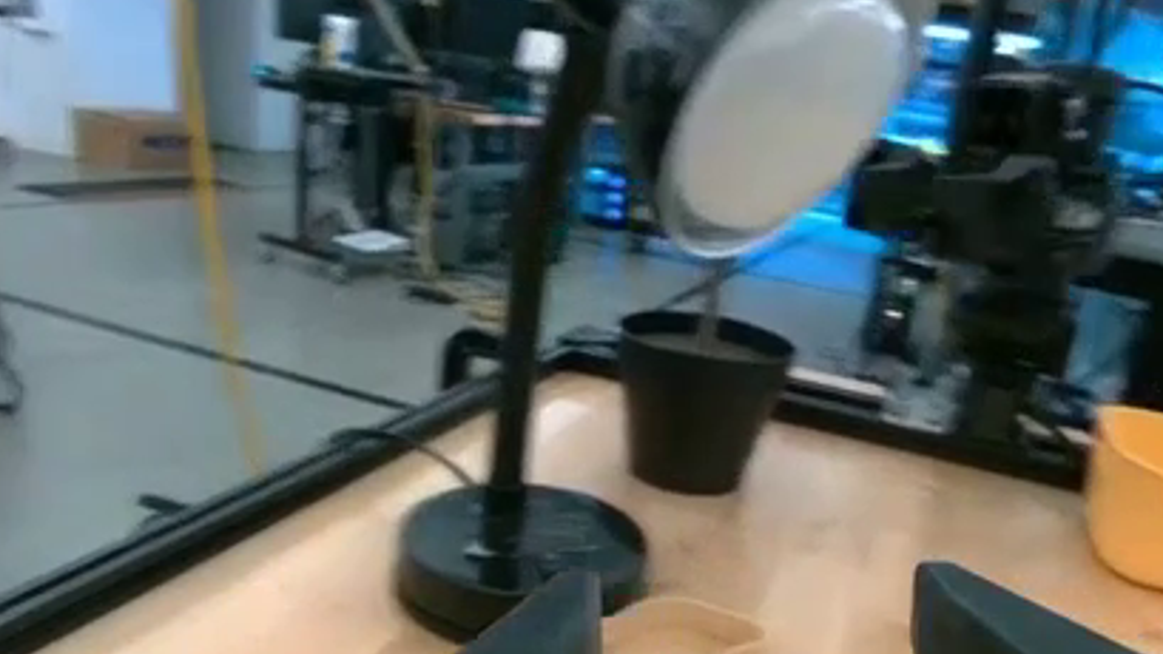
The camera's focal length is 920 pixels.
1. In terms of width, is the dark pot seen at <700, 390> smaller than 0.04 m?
No.
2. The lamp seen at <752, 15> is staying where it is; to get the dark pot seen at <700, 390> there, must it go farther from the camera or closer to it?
Closer.
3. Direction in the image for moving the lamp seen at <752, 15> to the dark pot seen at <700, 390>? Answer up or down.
Down.
